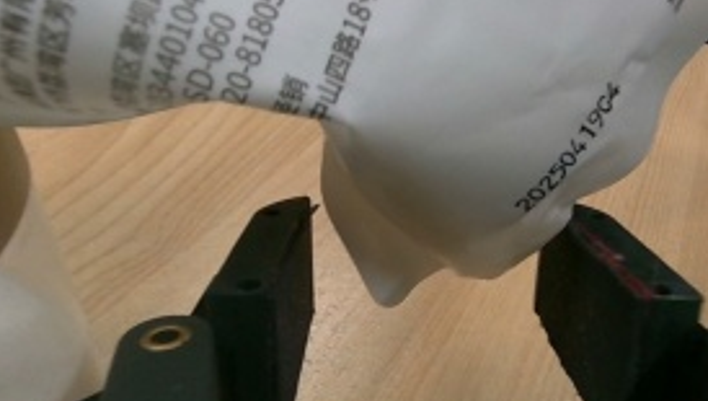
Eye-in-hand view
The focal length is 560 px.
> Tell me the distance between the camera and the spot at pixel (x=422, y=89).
0.070 m
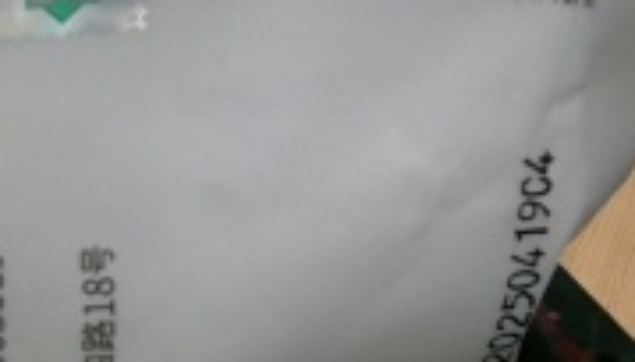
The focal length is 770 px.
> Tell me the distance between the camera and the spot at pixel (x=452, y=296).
0.065 m
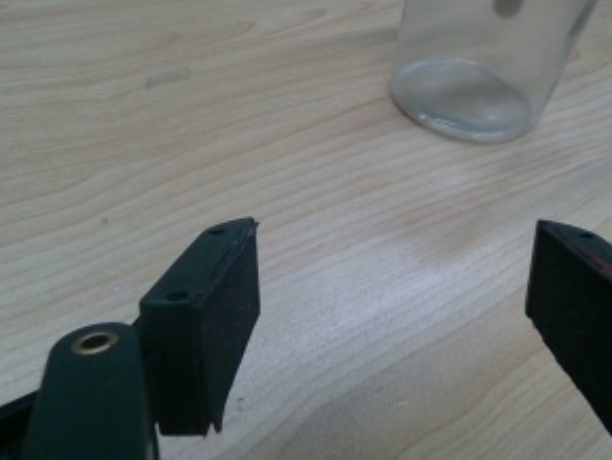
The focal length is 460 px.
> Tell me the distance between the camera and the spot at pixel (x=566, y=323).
0.082 m
